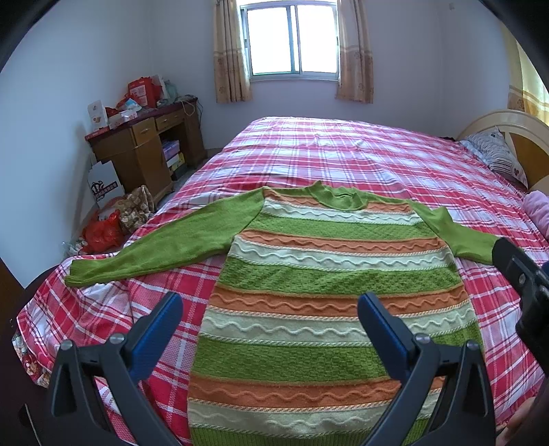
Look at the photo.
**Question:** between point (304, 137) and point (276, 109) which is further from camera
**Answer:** point (276, 109)

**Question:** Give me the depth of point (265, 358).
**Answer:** 7.9 in

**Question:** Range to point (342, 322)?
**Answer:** 8.8 in

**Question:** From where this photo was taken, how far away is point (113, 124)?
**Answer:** 41.1 in

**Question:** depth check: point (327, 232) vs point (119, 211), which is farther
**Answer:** point (119, 211)

